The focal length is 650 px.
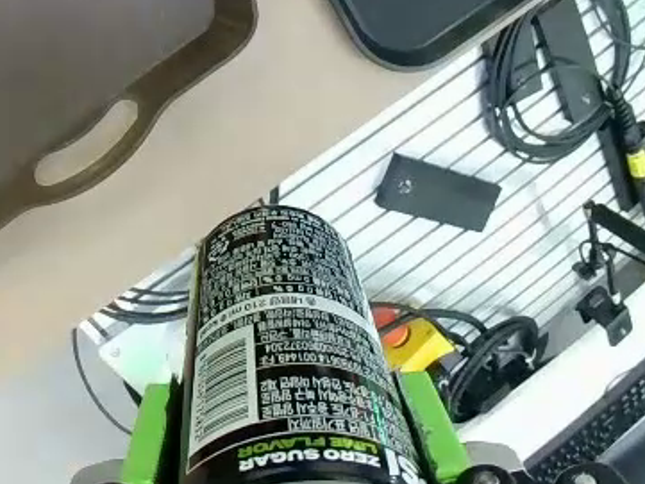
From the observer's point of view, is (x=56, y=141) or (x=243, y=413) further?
(x=56, y=141)

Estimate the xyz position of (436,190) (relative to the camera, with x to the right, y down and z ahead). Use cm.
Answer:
(12.9, -5.7, 71.8)

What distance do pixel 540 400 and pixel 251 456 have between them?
0.89 metres

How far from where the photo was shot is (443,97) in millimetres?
679

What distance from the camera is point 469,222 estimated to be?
75.2 cm

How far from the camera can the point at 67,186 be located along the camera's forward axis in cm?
39.1

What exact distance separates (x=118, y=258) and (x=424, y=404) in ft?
1.22

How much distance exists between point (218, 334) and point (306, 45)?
338 millimetres

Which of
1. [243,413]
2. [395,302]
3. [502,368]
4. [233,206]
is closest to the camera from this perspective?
[243,413]

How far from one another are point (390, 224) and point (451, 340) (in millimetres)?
170

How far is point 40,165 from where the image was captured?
400mm

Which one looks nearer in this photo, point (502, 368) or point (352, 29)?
point (352, 29)

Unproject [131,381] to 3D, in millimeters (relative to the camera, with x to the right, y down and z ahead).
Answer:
(-205, 153, 671)

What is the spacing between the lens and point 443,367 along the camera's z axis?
787 millimetres

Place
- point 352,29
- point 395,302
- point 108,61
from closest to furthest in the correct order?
1. point 108,61
2. point 352,29
3. point 395,302

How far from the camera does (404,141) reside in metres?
0.69

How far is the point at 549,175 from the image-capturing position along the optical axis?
2.592 feet

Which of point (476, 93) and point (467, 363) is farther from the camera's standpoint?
point (467, 363)

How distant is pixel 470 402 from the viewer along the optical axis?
2.818 feet

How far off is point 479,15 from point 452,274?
390mm

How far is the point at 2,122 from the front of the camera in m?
0.38

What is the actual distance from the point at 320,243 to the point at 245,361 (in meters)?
0.05

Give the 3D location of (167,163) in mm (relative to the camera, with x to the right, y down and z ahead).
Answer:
(-109, -55, 443)
